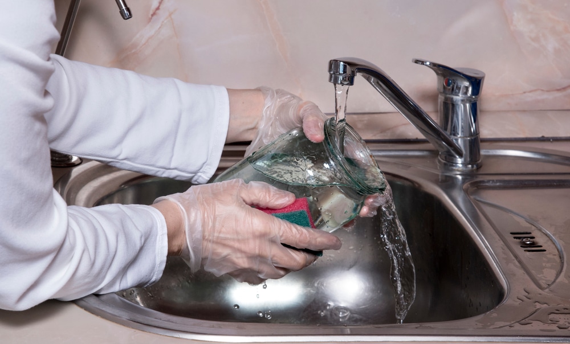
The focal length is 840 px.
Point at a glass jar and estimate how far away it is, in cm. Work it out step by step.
Pixel: (316, 172)
Opposite edges: (227, 169), (385, 184)
Span in the image = sqrt((385 - 227)**2 + (184 - 169)**2) = 159 px
Physical span ~ 17.0 cm
Depth = focal length * physical span / span in the image = 840 * 17.0 / 159 = 89.8 cm
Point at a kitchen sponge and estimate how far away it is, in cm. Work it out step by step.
Pixel: (296, 217)
Opposite edges: (286, 207), (322, 254)
Span in the image = sqrt((322 - 286)**2 + (254 - 207)**2) = 59 px
Physical span ~ 6.3 cm
Depth = focal length * physical span / span in the image = 840 * 6.3 / 59 = 89.7 cm
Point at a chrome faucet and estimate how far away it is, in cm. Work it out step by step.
Pixel: (450, 106)
Opposite edges: (331, 60), (478, 134)
Span in the image = sqrt((478 - 331)**2 + (134 - 60)**2) = 165 px
Physical span ~ 21.2 cm
Depth = focal length * physical span / span in the image = 840 * 21.2 / 165 = 107.9 cm
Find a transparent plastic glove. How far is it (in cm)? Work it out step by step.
Pixel: (244, 230)
Opposite edges: (155, 201), (338, 248)
Span in the image = sqrt((338 - 155)**2 + (248 - 201)**2) = 189 px
Physical span ~ 20.0 cm
Depth = focal length * physical span / span in the image = 840 * 20.0 / 189 = 88.9 cm
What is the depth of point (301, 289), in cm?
112.1
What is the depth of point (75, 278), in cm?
77.3
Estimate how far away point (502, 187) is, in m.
1.081
